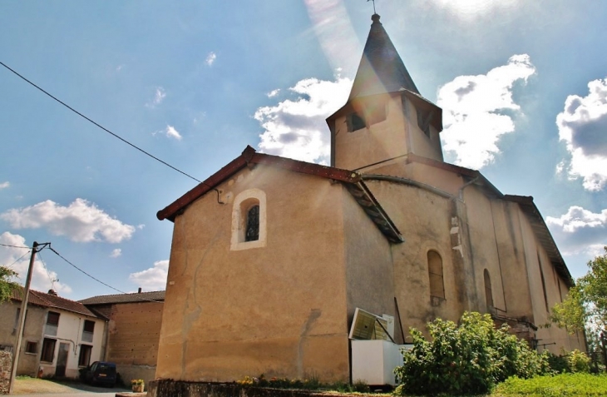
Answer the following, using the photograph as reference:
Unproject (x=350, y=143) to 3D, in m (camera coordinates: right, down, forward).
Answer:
(2.09, -2.44, 21.03)

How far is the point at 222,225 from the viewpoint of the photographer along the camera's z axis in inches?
517

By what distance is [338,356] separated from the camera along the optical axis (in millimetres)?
10188

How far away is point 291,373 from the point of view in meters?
10.6

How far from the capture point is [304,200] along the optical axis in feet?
39.6

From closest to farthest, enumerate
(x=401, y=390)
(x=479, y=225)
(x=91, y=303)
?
(x=401, y=390)
(x=479, y=225)
(x=91, y=303)

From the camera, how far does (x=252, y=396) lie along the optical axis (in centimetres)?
974

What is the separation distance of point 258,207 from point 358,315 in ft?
14.0

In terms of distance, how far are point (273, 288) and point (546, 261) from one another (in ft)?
63.2

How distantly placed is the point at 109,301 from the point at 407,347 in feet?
106

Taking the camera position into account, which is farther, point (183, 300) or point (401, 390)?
point (183, 300)

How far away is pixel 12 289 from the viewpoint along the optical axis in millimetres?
25719

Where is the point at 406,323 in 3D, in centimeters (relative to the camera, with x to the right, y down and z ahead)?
(305, 371, 1405)

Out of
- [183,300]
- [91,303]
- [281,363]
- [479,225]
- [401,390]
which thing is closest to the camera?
[401,390]

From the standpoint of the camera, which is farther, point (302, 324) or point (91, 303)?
point (91, 303)

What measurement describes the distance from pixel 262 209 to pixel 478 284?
8222 mm

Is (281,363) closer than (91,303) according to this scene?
Yes

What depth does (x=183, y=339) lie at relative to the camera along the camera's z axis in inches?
488

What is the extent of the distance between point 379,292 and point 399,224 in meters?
3.19

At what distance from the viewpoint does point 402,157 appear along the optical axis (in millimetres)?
19141

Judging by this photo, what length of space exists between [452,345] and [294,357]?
3.63m

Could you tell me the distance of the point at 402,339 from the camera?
1372 cm

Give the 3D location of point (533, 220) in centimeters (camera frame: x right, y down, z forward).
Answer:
(1024, 100, 2103)
